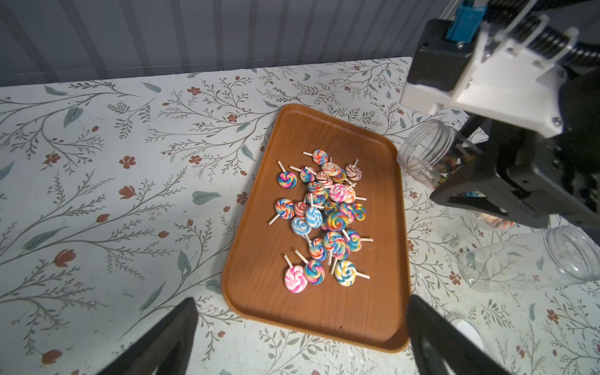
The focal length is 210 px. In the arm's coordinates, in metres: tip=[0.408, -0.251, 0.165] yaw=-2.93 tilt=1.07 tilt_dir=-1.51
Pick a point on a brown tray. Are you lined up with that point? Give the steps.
Brown tray: pixel (259, 302)
Going straight down, the gripper lands at: (263, 321)
Offset right in the image ≈ -0.005 m
Offset up in the image ≈ 0.015 m
Image right, in the arm's axes = (cos(yaw), sin(yaw)) = (cos(-2.93), sin(-2.93)) = (-0.978, -0.210)
Image up, in the arm's axes = (-sin(yaw), cos(yaw)) = (0.210, -0.978)
Move = offset right × image right + offset up × image up = -0.005 × (-0.978, -0.210) + 0.015 × (0.210, -0.978) = (0.008, -0.014) m
Goal = tip + move = (0.408, -0.251) + (0.008, -0.014) = (0.416, -0.265) m
Distance to move = √(0.008² + (-0.014)²) = 0.016 m
Lined up (within 0.02 m)? 0.016 < 0.02, so yes
